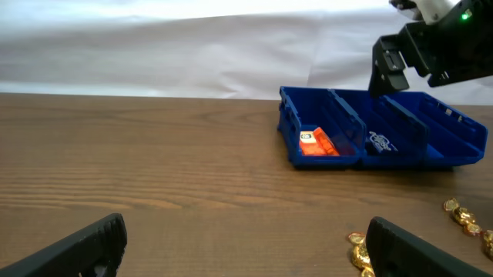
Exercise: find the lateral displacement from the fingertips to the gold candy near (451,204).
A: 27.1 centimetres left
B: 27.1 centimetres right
B
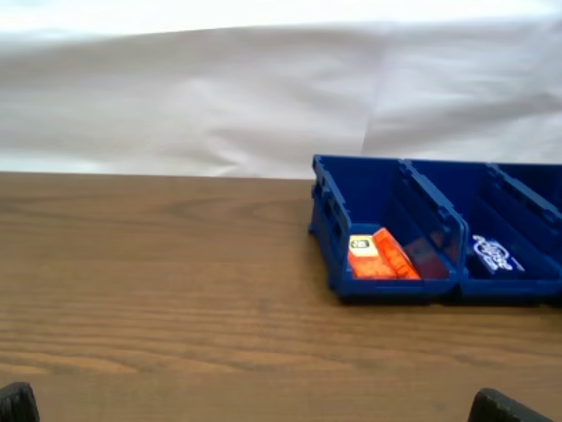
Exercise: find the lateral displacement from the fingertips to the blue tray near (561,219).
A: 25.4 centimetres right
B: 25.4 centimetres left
A
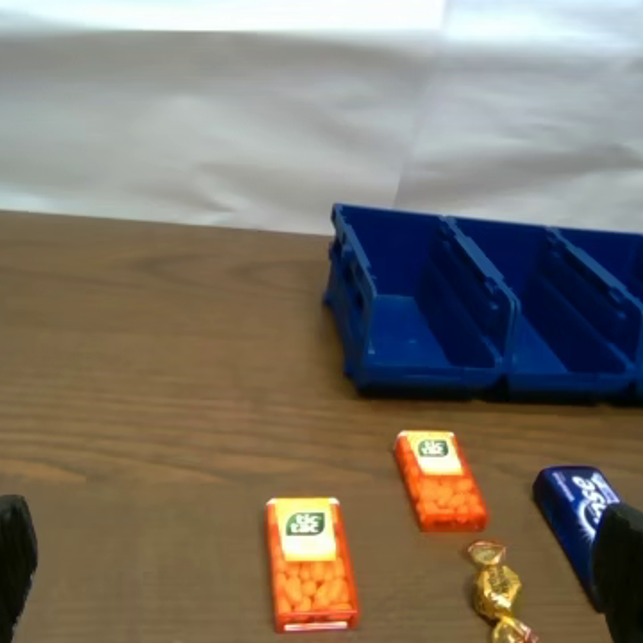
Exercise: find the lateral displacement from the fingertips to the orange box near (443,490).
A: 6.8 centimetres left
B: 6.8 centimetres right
B
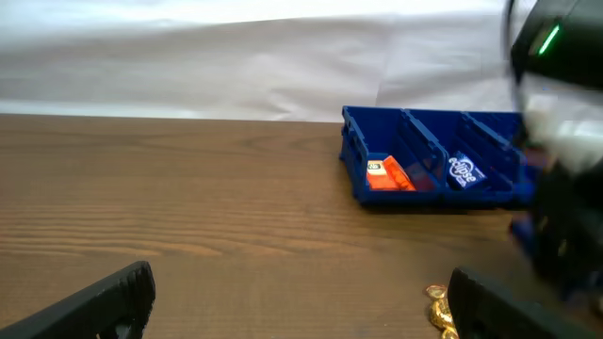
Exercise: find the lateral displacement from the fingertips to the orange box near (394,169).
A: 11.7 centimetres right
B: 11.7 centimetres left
A
